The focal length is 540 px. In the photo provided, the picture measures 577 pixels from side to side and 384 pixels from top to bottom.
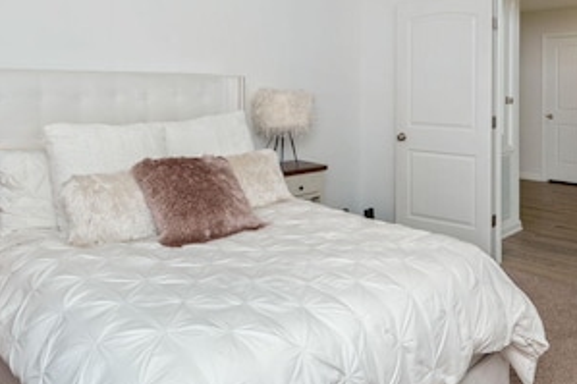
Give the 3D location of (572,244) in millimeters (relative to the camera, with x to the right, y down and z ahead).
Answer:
(2492, 444, 4614)

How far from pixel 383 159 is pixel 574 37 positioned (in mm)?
4093

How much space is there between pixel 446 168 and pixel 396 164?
1.61ft

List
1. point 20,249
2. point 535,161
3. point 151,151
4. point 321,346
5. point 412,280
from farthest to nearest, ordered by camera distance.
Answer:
1. point 535,161
2. point 151,151
3. point 20,249
4. point 412,280
5. point 321,346

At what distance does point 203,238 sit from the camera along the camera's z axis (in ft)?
7.89

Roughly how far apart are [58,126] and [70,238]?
60 centimetres

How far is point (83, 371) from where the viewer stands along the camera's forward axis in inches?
56.9

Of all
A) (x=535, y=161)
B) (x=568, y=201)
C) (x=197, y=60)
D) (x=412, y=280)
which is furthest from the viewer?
(x=535, y=161)

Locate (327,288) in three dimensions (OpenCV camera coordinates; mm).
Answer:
(132, 300, 1779)

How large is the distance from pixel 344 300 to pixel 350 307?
4 centimetres

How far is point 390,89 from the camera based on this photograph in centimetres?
460

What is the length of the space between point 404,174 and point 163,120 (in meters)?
2.13

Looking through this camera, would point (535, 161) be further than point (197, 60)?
Yes

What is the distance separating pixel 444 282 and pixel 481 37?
8.45ft

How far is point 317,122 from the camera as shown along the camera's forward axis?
176 inches

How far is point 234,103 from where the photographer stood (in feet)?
12.2

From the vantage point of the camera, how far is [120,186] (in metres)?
2.46

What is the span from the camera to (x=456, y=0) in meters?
3.95

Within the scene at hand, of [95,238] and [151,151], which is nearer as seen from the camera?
[95,238]

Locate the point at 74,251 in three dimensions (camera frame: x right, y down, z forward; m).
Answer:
(-0.81, 0.21, 2.21)

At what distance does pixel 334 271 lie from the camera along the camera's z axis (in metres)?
1.93

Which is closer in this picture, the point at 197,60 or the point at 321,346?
the point at 321,346

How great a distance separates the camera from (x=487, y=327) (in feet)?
6.67
